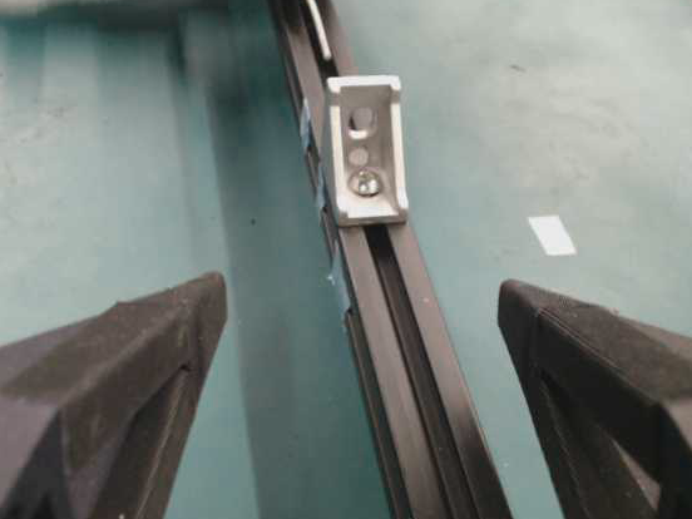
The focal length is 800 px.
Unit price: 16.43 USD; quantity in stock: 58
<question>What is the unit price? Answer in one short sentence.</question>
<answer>The unit price is 16.43 USD.</answer>
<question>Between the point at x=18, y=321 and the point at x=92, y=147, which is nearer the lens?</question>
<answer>The point at x=18, y=321.</answer>
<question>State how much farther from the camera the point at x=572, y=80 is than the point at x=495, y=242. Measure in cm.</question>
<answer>6.9 cm.</answer>
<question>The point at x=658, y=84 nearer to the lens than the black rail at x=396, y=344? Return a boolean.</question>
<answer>False</answer>
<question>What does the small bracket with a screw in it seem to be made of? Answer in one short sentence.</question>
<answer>It seems to be made of silver-coloured metal.</answer>
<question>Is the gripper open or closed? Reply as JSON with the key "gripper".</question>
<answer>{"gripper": "open"}</answer>
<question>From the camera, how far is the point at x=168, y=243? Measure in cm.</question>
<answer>25.0 cm.</answer>
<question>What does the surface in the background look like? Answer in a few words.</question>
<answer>A flat, scuffed green surface</answer>
